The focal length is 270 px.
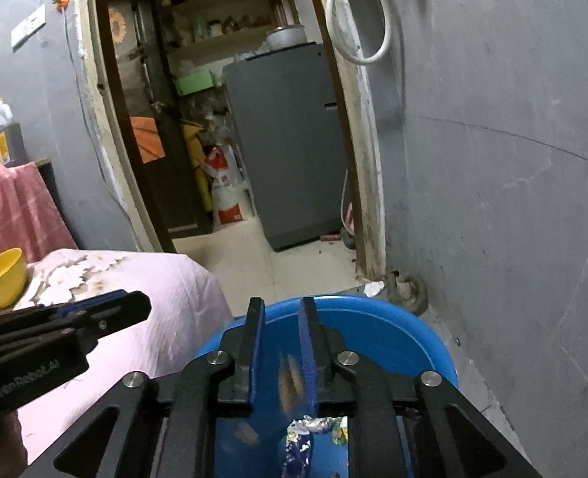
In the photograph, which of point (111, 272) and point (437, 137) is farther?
point (437, 137)

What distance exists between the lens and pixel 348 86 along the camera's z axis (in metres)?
0.653

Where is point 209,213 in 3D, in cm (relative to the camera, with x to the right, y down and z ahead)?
(-52.1, -15.8, 163.1)

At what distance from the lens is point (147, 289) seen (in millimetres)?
284

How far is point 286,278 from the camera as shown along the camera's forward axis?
1076 mm

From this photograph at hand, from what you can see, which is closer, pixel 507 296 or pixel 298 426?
pixel 298 426

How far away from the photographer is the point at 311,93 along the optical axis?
0.962 meters

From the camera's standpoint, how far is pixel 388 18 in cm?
45.8

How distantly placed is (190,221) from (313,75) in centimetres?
107.2

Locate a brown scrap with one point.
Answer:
(291, 376)

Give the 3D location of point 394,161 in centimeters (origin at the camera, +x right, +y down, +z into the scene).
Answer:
(29.5, -22.2, 73.3)

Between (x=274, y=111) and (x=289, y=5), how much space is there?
3.552 ft

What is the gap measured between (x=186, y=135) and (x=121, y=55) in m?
0.668

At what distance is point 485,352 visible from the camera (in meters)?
0.504

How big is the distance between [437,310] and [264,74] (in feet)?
3.311

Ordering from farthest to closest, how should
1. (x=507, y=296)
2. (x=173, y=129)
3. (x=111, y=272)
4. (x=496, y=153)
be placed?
1. (x=173, y=129)
2. (x=507, y=296)
3. (x=496, y=153)
4. (x=111, y=272)

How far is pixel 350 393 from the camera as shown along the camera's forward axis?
0.216 feet

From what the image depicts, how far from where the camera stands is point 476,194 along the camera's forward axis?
0.472 meters
